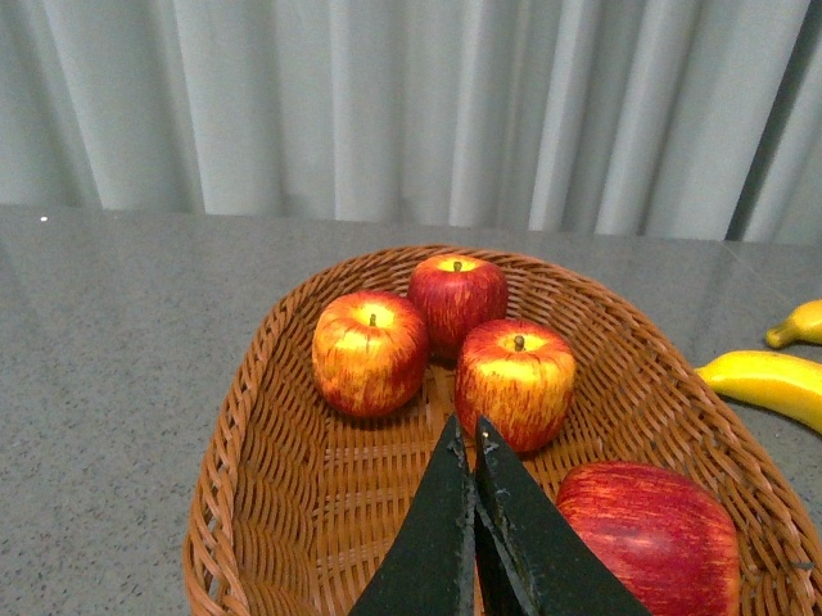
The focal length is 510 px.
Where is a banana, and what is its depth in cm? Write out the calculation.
Location: (777, 381)
Edges: (757, 404), (777, 353)
Apparent span = √((777 − 757)² + (404 − 353)²) = 55 px
True span ≈ 3.8 cm
Distance from the camera = focal length × true span ÷ apparent span = 510 × 3.8 ÷ 55 = 35.2 cm
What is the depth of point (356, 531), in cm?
24.3
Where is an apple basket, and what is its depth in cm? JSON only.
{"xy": [303, 490], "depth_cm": 25.5}
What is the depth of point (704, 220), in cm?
61.7
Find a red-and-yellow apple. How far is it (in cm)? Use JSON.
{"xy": [457, 291], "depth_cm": 32.0}
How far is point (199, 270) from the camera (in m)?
0.51
